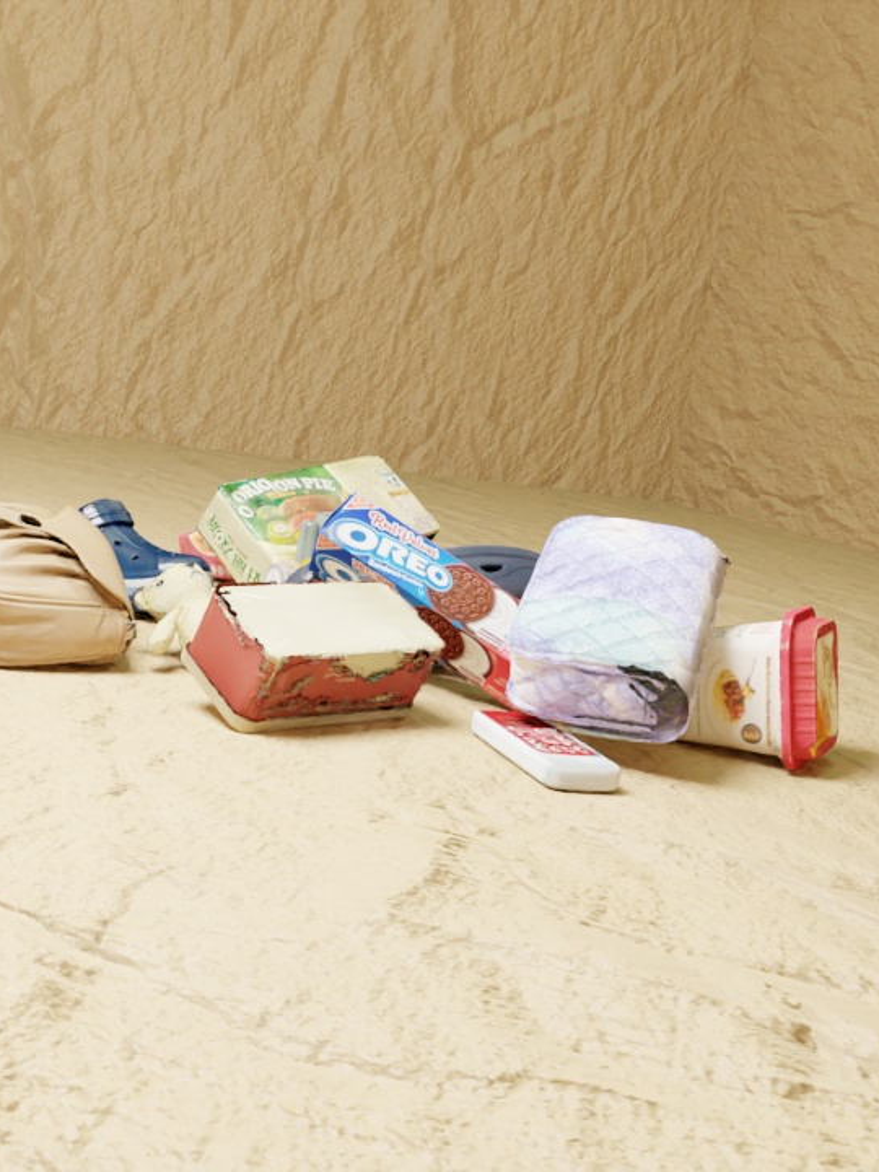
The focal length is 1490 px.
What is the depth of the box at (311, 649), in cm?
102.2
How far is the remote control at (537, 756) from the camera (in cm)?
100.8
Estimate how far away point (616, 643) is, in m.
1.040
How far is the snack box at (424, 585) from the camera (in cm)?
115.8
